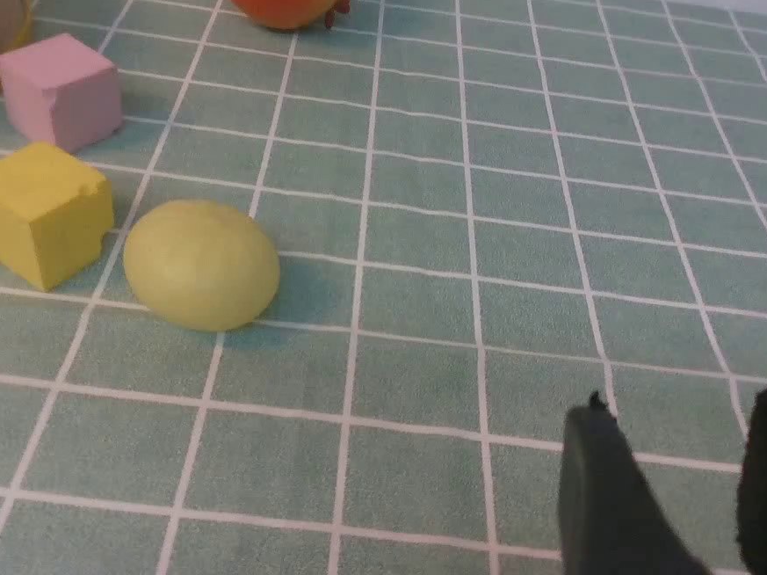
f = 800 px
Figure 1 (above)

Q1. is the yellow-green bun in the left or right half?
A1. left

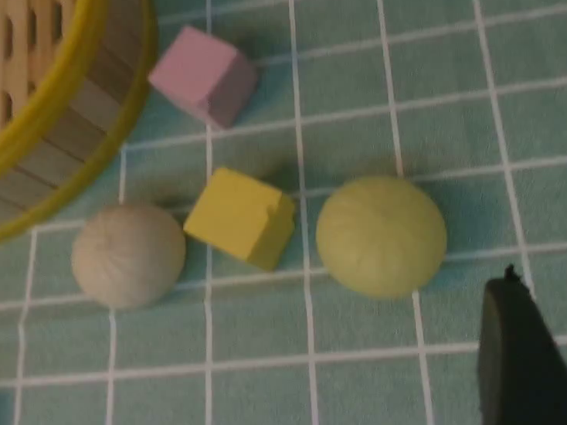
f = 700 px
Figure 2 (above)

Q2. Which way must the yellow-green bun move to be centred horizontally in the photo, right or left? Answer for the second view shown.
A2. left

